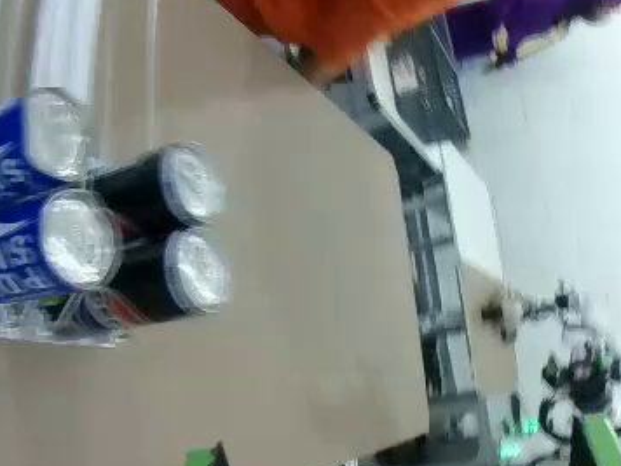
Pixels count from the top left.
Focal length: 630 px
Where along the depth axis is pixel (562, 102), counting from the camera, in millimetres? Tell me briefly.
4553 millimeters from the camera.
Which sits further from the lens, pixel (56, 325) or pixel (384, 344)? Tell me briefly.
Probably pixel (384, 344).
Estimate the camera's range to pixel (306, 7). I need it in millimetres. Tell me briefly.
That's 956 millimeters.
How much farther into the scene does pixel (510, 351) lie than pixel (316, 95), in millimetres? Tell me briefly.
Approximately 2392 millimeters.
